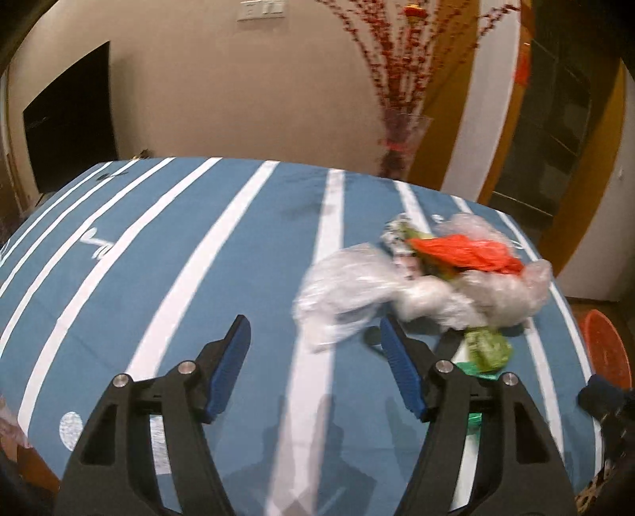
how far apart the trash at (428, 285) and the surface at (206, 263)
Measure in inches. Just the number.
8.7

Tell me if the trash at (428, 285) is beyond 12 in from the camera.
no

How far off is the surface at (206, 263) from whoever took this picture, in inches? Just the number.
9.5

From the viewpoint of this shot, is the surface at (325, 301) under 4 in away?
no

